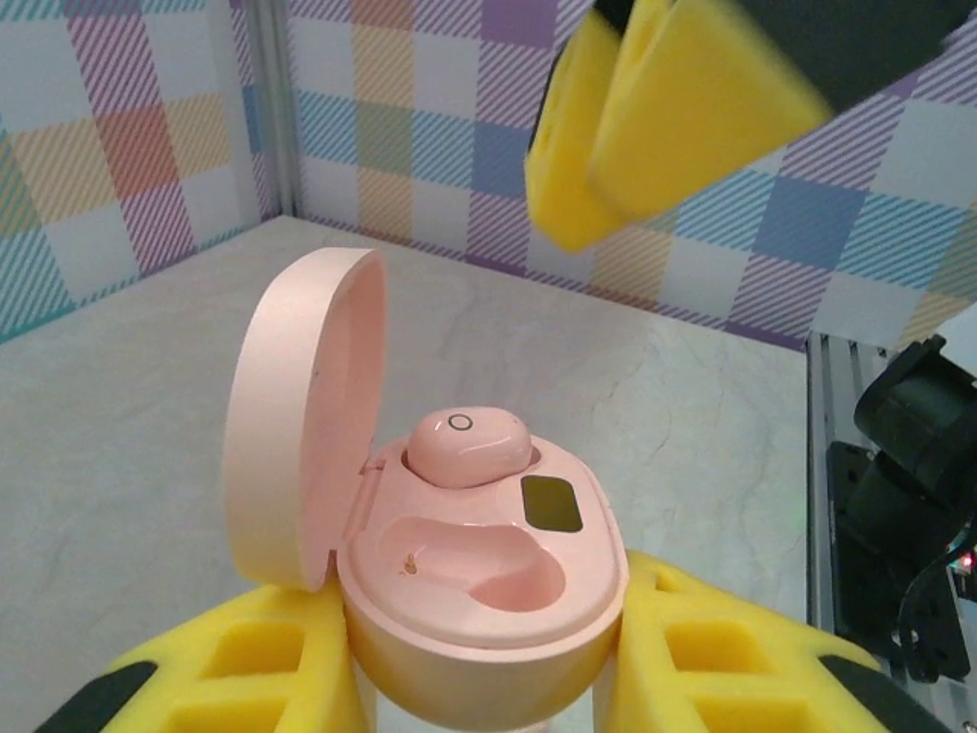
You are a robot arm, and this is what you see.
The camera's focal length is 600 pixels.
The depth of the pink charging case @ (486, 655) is 6 cm.
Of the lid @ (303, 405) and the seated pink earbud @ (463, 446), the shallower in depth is the lid.
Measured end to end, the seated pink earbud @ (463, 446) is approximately 2 cm.
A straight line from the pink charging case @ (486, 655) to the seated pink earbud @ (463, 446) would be 4 cm long.
